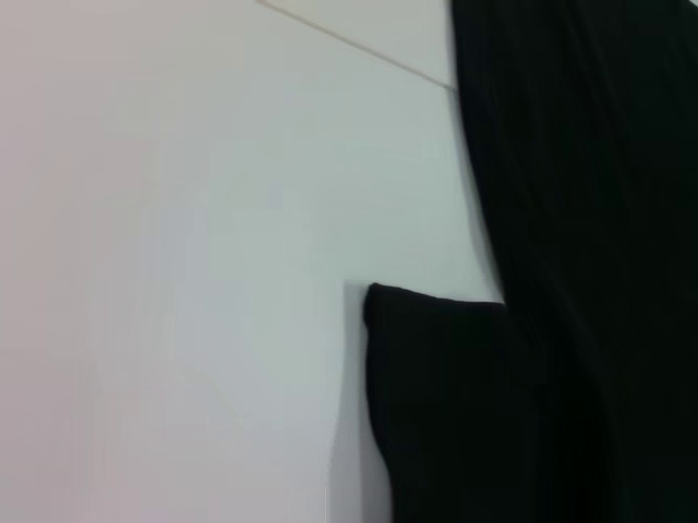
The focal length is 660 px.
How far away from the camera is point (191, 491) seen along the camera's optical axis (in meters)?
0.191

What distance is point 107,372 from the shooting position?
0.648 feet

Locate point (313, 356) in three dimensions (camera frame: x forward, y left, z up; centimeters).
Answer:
(23.5, 1.0, -3.2)

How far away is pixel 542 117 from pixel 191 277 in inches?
10.08

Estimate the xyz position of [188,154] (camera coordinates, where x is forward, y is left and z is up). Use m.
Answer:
(0.256, 0.059, 0.043)

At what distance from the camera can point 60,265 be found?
0.208 meters

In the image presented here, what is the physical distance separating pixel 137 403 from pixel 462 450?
0.117 meters

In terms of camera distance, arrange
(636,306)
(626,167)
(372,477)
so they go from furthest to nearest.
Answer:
(626,167) > (636,306) > (372,477)

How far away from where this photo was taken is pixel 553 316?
30.0cm

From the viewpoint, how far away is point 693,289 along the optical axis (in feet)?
1.219

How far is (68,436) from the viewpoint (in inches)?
7.22

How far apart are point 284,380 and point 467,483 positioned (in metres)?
0.075

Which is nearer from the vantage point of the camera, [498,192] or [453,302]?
[453,302]

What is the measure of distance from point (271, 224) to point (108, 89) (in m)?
0.079

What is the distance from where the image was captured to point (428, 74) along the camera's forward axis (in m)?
0.369

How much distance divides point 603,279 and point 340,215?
0.147 m

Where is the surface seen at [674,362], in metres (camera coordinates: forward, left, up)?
(0.327, -0.162, -0.047)

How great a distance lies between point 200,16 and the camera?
30.2 centimetres

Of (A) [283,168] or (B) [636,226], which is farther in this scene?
(B) [636,226]

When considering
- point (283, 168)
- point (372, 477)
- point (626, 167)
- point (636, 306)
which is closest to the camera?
point (372, 477)

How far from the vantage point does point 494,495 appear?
24.0cm

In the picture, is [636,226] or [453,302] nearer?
[453,302]

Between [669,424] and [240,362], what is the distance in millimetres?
201
